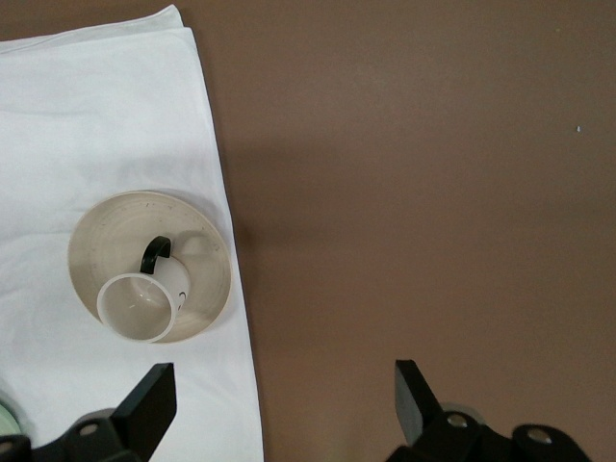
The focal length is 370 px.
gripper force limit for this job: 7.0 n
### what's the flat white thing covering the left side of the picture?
a white cloth

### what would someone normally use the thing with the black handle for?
it's normally used for drinking hot drinks like coffee or tea.

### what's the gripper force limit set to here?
the gripper force limit is 7.0 n.

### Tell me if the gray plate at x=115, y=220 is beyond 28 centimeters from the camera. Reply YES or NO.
YES

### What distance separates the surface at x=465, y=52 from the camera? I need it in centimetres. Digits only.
46.4

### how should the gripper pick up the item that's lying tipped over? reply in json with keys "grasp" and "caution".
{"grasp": "close the fingers gently on the black handle", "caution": "lift slowly so it doesn't roll or knock against the dish under it"}

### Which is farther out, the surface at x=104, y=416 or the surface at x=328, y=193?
surface at x=328, y=193

